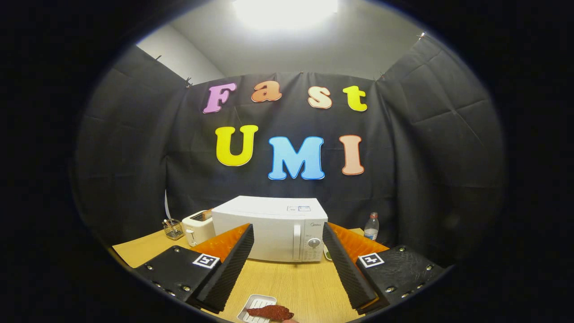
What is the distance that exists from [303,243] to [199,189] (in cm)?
84.7

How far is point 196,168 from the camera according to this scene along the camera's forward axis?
2.983 feet

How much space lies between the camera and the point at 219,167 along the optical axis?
0.917 metres

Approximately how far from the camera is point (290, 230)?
41.6 centimetres

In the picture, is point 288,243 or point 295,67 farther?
point 295,67

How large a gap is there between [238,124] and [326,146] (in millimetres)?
631

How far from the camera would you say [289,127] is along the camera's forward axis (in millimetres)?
938

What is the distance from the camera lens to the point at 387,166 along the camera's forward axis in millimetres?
825

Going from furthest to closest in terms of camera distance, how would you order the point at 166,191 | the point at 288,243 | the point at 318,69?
the point at 318,69 > the point at 166,191 > the point at 288,243

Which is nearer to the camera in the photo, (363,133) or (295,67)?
(363,133)

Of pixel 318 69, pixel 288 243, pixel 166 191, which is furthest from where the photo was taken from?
pixel 318 69

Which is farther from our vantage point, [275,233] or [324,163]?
[324,163]

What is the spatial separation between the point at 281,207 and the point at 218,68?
3.226m

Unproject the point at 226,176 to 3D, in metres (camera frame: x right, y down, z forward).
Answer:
(-0.429, 0.068, 0.910)

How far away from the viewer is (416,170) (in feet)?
2.117

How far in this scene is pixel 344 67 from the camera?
167.1 centimetres

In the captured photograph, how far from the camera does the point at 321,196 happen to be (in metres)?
0.863

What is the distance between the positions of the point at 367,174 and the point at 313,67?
2.200 m

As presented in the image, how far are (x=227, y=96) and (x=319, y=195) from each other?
1.123 meters

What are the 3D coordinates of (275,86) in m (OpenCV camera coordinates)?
(-0.122, -0.742, 1.000)

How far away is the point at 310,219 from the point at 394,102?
1079mm

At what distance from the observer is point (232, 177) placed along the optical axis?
90.9 cm

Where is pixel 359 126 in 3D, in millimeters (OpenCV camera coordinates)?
(477, -335, 913)
